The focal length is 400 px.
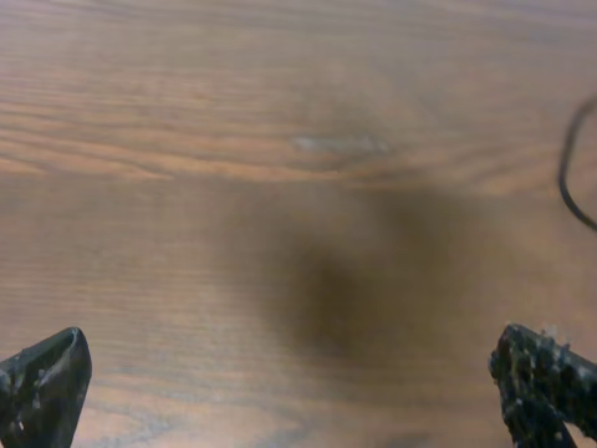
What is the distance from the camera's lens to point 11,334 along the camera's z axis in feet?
0.878

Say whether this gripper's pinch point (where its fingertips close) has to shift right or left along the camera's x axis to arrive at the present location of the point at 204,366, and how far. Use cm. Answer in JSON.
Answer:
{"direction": "left", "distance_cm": 5.9}

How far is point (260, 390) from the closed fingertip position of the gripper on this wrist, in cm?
18.5

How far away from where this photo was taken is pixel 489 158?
0.358m

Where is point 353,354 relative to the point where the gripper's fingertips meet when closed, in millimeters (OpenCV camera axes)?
(41, 54, 182)

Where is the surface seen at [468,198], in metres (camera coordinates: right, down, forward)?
(0.141, -0.021, 0.338)

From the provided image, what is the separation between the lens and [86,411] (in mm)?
250

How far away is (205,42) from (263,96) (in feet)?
0.303

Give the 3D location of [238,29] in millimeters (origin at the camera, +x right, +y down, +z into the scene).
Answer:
(-63, -202, 414)

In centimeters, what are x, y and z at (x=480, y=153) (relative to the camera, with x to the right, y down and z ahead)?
(16.1, -6.2, 36.0)

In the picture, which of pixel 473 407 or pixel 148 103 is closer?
pixel 473 407

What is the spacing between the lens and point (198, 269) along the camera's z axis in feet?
0.974

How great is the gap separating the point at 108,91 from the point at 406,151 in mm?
277

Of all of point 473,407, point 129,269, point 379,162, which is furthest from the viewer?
point 379,162

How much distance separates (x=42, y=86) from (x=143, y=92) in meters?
0.095

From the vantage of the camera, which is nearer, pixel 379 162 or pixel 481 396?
pixel 481 396

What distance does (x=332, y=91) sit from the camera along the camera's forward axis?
0.383 m

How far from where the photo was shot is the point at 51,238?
0.300 meters

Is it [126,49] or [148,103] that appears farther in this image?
[126,49]

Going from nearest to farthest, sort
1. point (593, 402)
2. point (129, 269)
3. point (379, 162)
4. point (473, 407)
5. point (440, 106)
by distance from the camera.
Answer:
point (593, 402)
point (473, 407)
point (129, 269)
point (379, 162)
point (440, 106)

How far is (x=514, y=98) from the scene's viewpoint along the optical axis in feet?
1.285

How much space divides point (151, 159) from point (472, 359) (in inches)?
11.44

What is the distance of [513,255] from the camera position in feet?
1.041

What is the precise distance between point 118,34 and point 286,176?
0.240m

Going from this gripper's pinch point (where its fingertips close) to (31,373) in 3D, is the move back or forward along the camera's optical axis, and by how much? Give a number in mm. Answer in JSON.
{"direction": "back", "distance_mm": 22}

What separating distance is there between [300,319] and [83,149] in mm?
232

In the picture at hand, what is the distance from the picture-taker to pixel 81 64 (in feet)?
1.249
